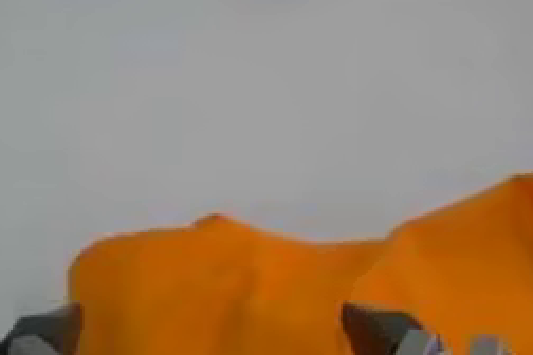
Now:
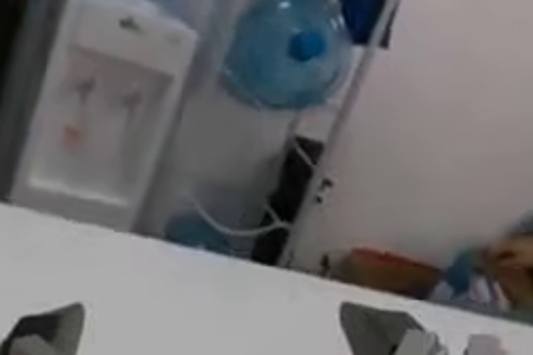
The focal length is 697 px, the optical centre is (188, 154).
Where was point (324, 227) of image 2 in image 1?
out of view
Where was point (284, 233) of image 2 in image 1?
out of view
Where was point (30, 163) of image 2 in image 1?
out of view
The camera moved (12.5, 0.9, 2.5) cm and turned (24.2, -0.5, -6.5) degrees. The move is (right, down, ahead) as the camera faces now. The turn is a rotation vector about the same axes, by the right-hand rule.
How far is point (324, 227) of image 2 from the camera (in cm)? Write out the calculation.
In image 1: out of view, so can't triangulate
Depth by eye: about 219.3 cm
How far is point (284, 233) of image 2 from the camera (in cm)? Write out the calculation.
In image 1: out of view, so can't triangulate
Depth by eye: about 180.8 cm
